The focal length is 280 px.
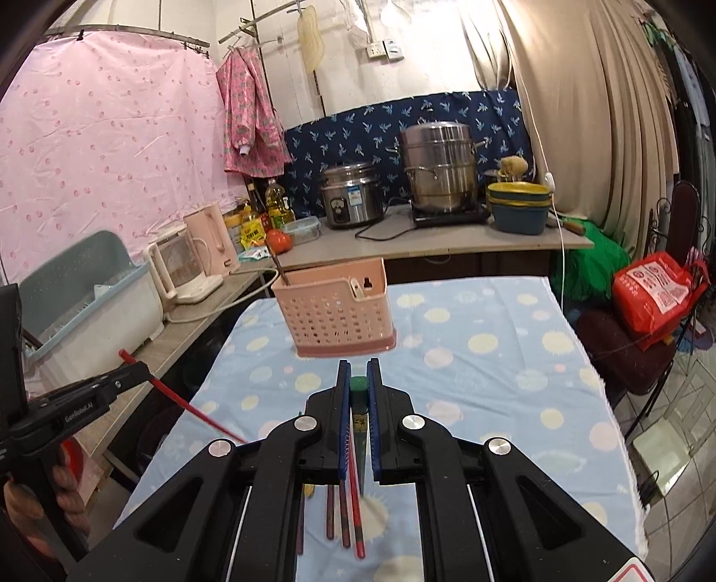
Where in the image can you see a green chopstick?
[358,399]

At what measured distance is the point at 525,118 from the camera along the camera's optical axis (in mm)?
825

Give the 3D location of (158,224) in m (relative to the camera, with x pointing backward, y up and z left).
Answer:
(-0.797, 0.284, 0.742)

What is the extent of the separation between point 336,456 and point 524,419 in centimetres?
32.9

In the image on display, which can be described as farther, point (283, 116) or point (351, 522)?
point (283, 116)

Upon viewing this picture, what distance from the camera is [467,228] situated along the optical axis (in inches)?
34.49

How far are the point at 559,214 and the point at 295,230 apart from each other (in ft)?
3.718

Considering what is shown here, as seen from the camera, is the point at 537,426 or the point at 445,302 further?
the point at 445,302

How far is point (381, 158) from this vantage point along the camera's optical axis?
119.4 cm

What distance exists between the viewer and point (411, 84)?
1.045 meters

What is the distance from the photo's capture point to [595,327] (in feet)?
2.362

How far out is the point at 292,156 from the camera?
1.264 meters

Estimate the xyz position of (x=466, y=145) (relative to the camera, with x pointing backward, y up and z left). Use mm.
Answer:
(-787, 530, -364)

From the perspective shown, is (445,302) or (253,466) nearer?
(253,466)

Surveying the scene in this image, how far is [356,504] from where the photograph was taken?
0.245 meters

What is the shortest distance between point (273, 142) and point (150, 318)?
3.293 ft

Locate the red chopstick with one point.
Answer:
[179, 399]

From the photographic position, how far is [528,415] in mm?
288

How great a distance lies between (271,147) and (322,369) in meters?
1.155
